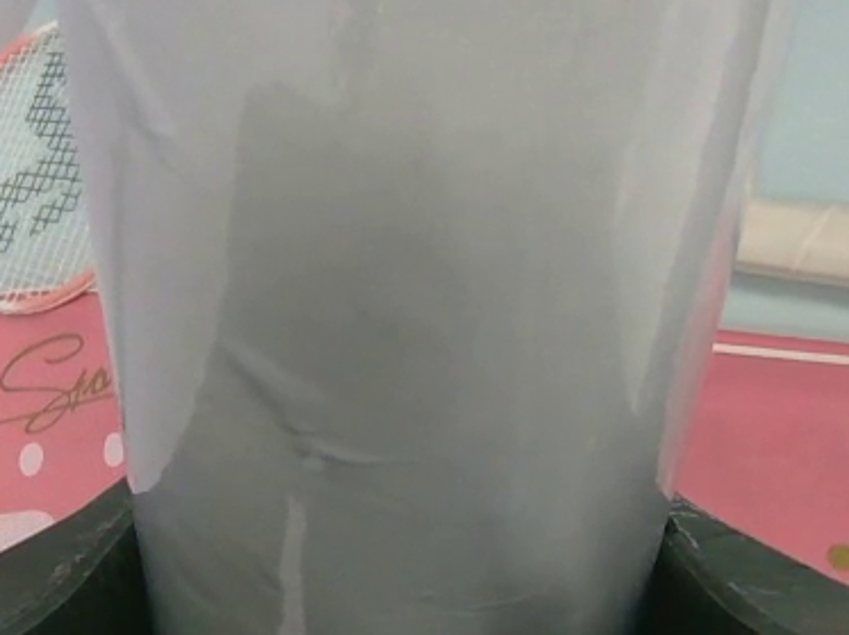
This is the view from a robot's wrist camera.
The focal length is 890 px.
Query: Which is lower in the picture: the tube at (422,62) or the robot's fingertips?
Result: The robot's fingertips.
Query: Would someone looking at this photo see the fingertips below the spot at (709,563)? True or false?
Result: False.
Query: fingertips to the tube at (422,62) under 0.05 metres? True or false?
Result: False.
